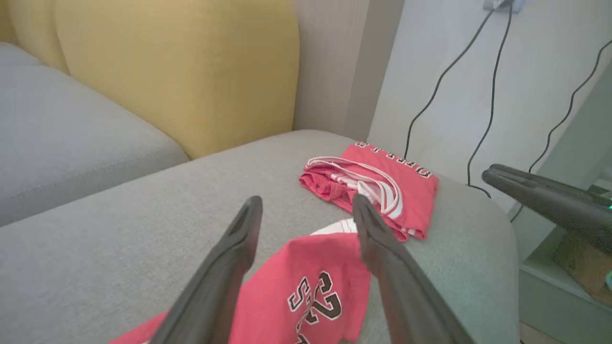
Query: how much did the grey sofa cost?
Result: Can't tell from a photo.
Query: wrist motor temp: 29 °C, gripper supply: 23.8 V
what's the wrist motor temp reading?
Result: The wrist motor is reading 29 °C.
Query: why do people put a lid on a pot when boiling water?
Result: It traps heat and steam, so the water boils faster and uses less energy.
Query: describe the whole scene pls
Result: A gripper is reaching over a grey sofa with yellow cushions along the back. One red cloth with dark-edged white lettering is between the fingers, and a folded red one with white cord lies further back. Dark cables hang down the pale wall on the right.
Query: Is the point located at (191,72) more in the foreground than point (98,298)?
Result: nope
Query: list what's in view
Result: A grey sofa with yellow cushions, two pieces of red fabric with lettering, dark gripper fingers, another dark pointed part at the right, and some cables by a pale wall.
Query: What is the distance between the camera and point (366,236) (m)? Number only.
Result: 0.08
